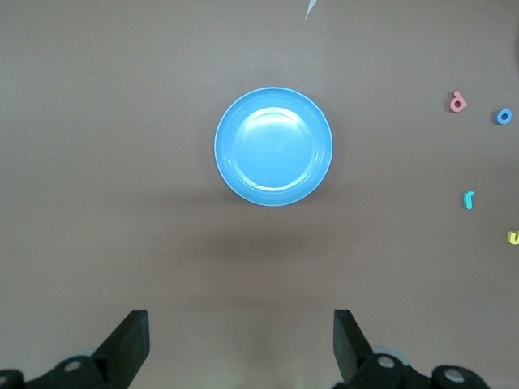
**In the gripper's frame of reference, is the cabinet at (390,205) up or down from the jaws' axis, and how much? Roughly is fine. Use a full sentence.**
I don't see any cabinet in this image.

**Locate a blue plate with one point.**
(273,146)

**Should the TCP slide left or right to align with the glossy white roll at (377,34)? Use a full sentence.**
I can't spot any glossy white roll.

